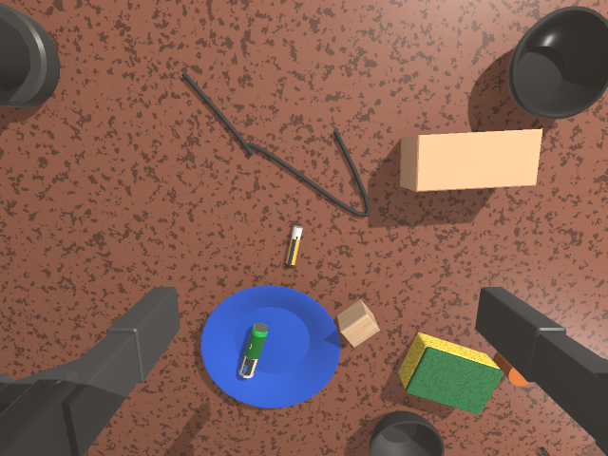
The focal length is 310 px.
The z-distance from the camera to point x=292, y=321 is 37.8 cm.
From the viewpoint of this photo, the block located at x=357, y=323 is 34.2 cm away.
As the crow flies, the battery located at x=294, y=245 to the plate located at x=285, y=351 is 13.8 cm.
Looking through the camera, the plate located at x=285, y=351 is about 38.8 cm away.
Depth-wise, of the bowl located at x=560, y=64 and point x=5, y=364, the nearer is the bowl located at x=560, y=64.
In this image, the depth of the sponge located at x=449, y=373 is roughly 36.0 cm.
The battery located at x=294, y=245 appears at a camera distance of 34.9 cm.
